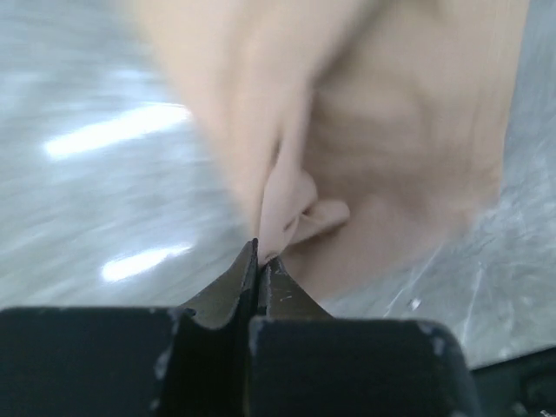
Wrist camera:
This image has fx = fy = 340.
the spot at [82, 223] depth (from camera) (millimetres): 240
the spot at [481, 43] observed depth (millimetres): 216
the spot at [185, 83] depth from viewpoint (millimetres): 219
sensor-to-spot at [69, 110] distance (millimetres): 222
depth reading for the spot at [433, 100] (millimetres): 218
